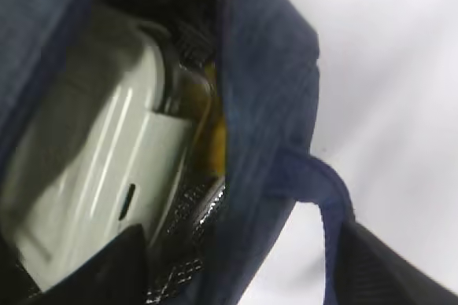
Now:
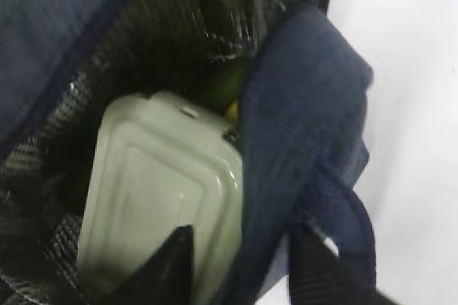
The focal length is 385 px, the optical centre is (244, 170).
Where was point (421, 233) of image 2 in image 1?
out of view
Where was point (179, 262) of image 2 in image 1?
on the gripper
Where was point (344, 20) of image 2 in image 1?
out of view
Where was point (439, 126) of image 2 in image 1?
out of view
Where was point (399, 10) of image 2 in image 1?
out of view
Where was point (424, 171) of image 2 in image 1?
out of view
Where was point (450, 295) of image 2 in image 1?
out of view
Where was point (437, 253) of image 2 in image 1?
out of view
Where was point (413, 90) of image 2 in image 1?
out of view
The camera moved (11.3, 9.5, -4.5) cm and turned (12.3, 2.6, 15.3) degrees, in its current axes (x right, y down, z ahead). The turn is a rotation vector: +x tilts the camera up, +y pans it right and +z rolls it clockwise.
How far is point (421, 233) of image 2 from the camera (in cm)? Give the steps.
In image 1: out of view, so can't triangulate
Depth ≈ 29.5 cm
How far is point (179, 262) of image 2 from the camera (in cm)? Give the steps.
In image 1: it moves with the camera, so can't triangulate
Depth ≈ 9.9 cm
